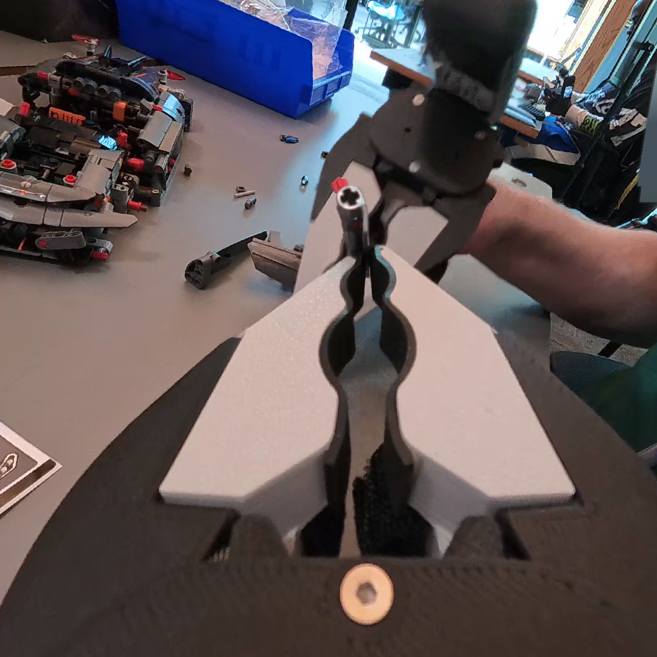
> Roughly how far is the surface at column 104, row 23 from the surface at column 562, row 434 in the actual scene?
Approximately 752 mm
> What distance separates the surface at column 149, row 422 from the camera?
Approximately 80 mm
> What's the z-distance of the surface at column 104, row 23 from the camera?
Approximately 583 mm
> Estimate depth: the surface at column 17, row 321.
Approximately 243 mm
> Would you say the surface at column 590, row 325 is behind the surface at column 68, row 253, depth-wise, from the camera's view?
Yes
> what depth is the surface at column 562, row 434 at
Approximately 70 mm
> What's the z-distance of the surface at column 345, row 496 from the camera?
Approximately 215 mm
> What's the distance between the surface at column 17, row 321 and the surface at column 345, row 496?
Approximately 194 mm
